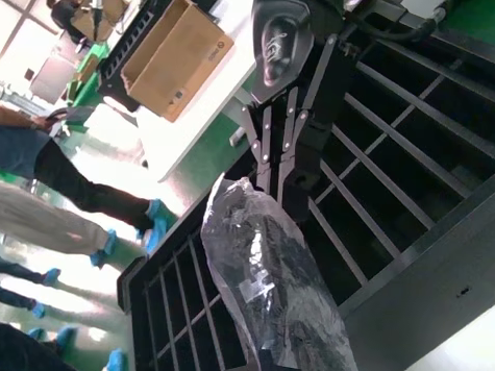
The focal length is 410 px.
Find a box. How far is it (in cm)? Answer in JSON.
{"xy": [184, 46], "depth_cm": 111.9}
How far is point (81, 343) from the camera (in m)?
2.610
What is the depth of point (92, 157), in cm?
425.6
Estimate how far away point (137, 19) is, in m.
1.593
